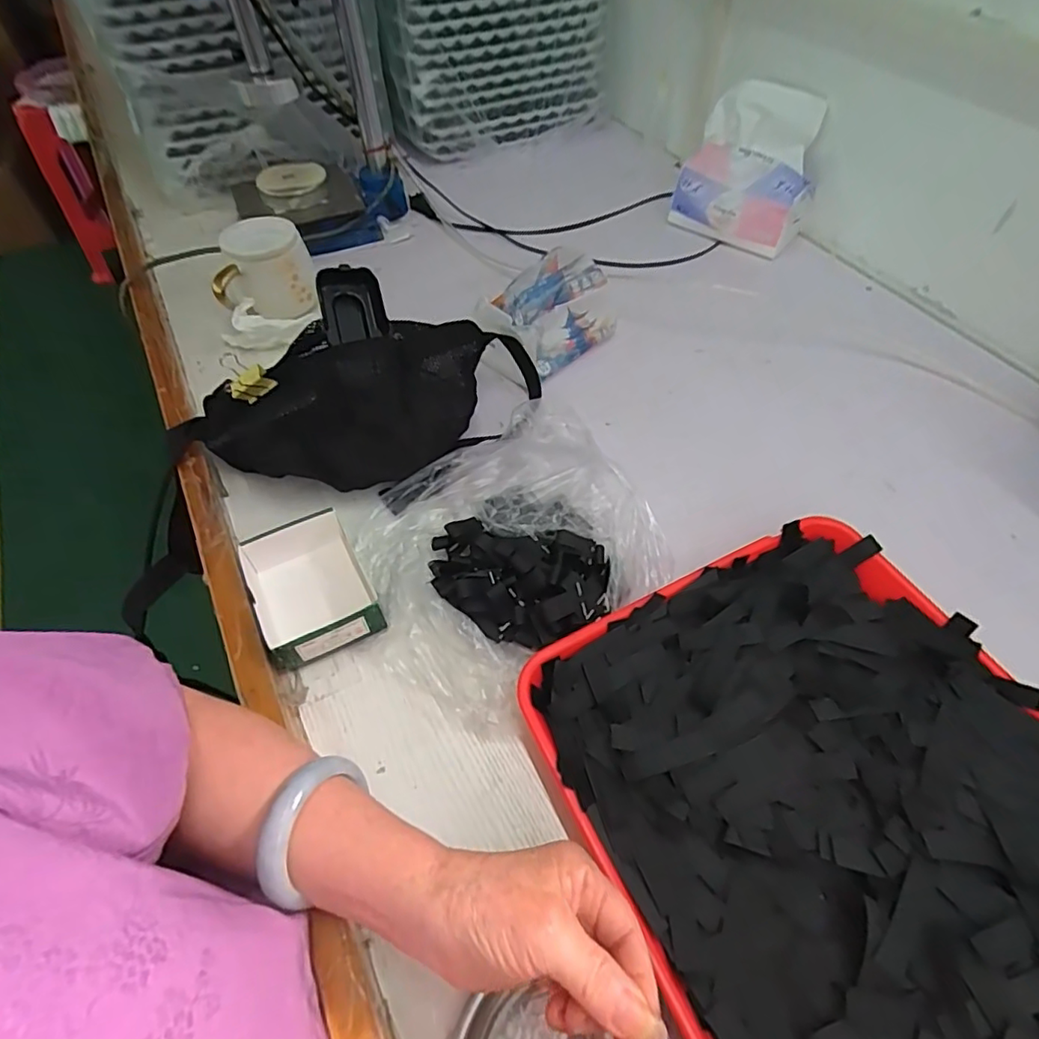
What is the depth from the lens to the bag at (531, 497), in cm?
45.9
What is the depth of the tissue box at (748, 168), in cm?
72.3
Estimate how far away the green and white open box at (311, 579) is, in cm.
44.5
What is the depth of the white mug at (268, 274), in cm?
63.7
